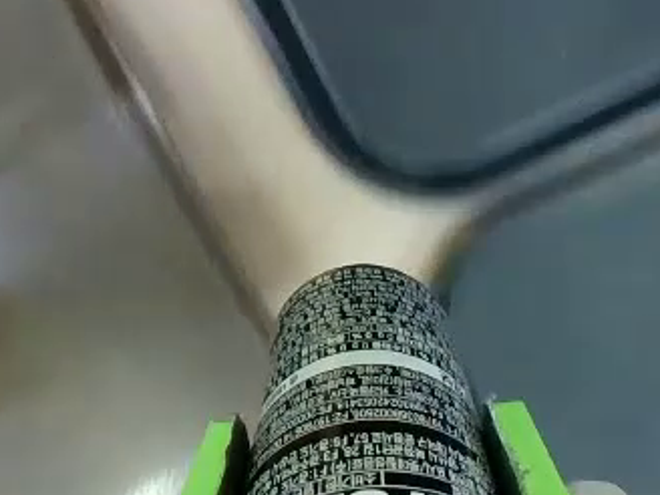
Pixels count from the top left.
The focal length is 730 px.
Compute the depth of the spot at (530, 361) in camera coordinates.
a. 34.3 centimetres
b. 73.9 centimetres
a.
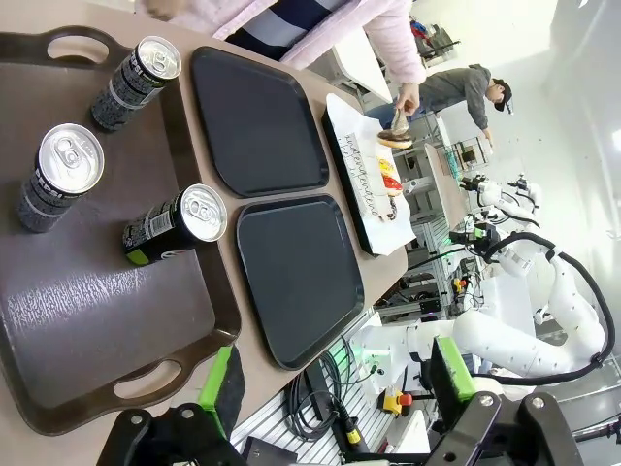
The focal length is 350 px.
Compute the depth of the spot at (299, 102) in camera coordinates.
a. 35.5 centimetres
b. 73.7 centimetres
b.
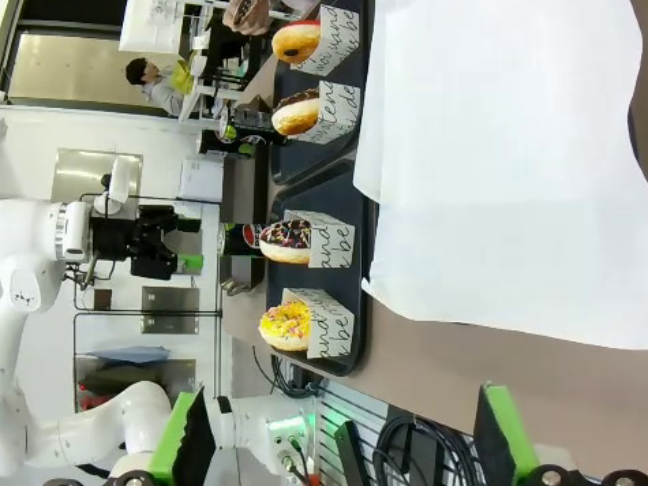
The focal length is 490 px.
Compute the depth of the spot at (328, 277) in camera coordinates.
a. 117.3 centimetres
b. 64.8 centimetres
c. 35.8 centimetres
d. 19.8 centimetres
b.
